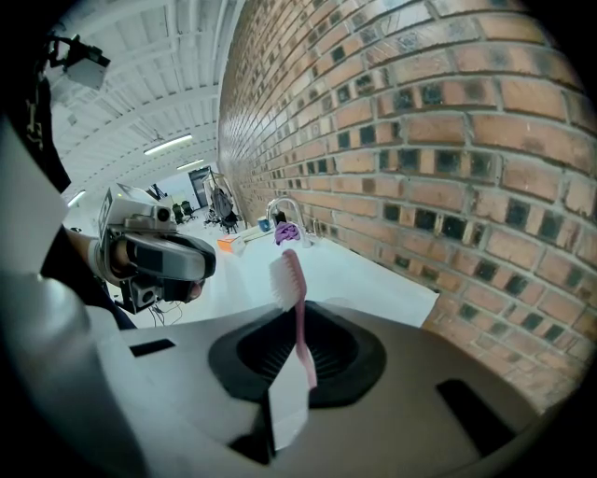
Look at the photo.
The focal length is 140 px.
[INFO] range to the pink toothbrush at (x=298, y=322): 90mm
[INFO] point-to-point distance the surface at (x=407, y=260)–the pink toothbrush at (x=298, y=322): 353mm
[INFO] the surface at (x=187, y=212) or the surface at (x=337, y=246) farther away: The surface at (x=187, y=212)
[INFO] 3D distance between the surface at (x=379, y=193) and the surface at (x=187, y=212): 6905mm
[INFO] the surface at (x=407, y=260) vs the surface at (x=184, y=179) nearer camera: The surface at (x=407, y=260)
